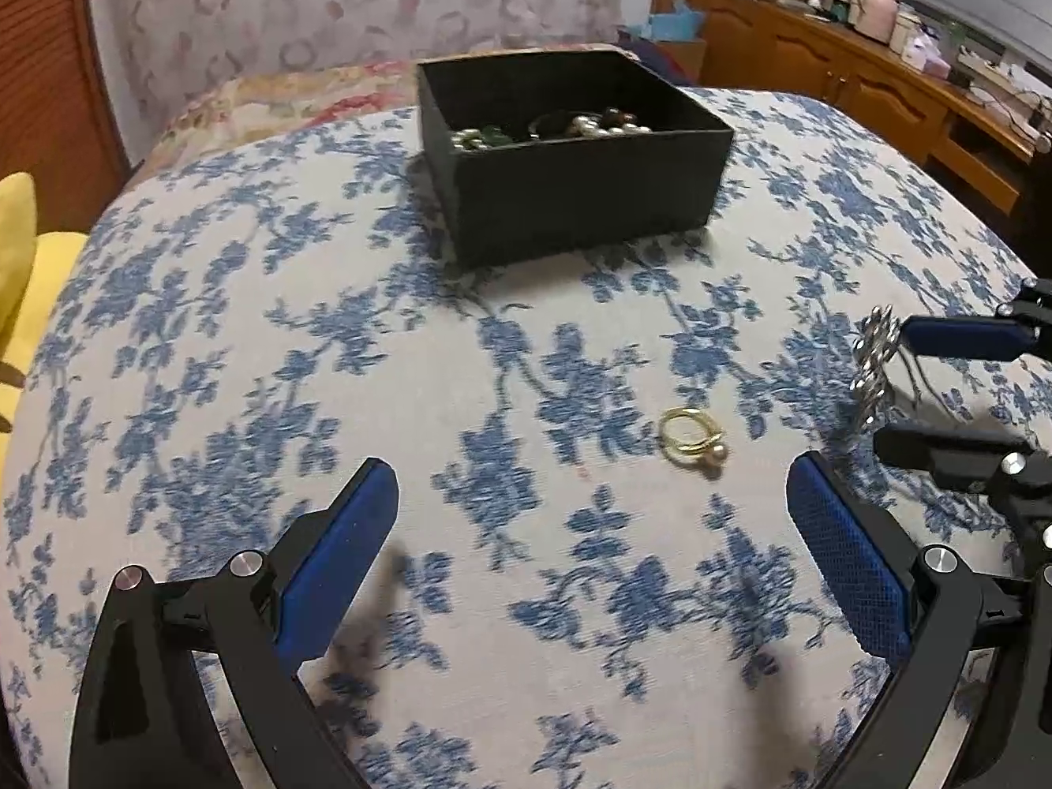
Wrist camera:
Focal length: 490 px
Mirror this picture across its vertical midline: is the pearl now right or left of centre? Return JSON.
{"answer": "left"}

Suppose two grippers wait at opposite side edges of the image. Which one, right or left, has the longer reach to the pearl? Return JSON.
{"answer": "left"}

